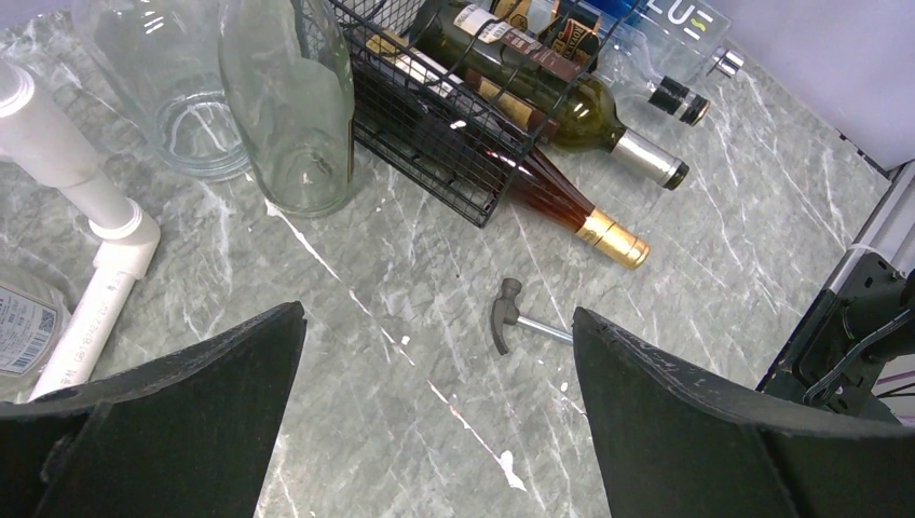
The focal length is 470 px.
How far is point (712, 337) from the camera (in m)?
0.449
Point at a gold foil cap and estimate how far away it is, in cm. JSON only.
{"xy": [604, 234], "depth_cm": 40.5}
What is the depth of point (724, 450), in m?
0.067
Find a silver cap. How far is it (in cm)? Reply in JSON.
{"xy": [728, 62], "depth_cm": 50.2}
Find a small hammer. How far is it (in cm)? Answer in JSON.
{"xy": [503, 315], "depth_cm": 39.8}
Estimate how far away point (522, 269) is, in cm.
43.4
